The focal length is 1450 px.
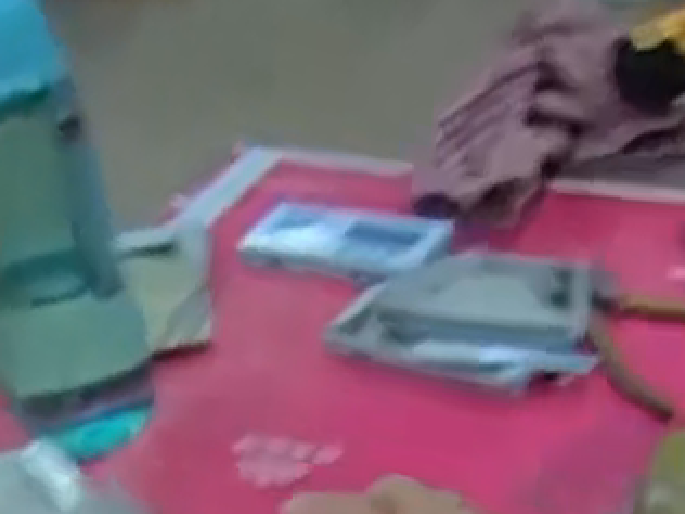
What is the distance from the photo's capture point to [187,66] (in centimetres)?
160.4

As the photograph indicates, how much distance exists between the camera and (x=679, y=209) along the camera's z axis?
92.5 centimetres

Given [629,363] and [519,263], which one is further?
[519,263]

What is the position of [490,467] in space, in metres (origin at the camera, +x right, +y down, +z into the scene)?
(0.075, 0.106, 0.723)

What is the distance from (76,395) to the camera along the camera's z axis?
0.781m

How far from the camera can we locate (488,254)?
86.1 centimetres

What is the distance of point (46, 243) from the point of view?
71.9cm

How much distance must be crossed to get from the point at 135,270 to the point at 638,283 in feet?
1.024

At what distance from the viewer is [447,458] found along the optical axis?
28.65 inches

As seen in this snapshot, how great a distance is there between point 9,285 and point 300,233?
221mm

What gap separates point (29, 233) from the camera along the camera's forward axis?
71.1 centimetres

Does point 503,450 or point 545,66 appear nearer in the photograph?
point 503,450

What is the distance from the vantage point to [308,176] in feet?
3.299

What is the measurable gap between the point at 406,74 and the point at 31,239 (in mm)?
894

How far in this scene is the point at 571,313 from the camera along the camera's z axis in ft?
2.650

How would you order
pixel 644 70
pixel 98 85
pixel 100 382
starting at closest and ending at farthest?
pixel 100 382, pixel 644 70, pixel 98 85

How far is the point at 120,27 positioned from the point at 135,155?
22.5 centimetres

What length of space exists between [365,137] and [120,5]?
0.302m

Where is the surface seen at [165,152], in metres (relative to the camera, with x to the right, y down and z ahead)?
(-0.206, -0.121, 1.750)

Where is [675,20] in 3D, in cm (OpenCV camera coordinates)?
(26.0, -18.5, 112.2)

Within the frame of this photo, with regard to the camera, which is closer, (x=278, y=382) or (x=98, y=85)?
(x=278, y=382)

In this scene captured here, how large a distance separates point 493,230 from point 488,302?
0.282ft

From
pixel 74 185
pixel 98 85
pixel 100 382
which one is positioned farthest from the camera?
pixel 98 85
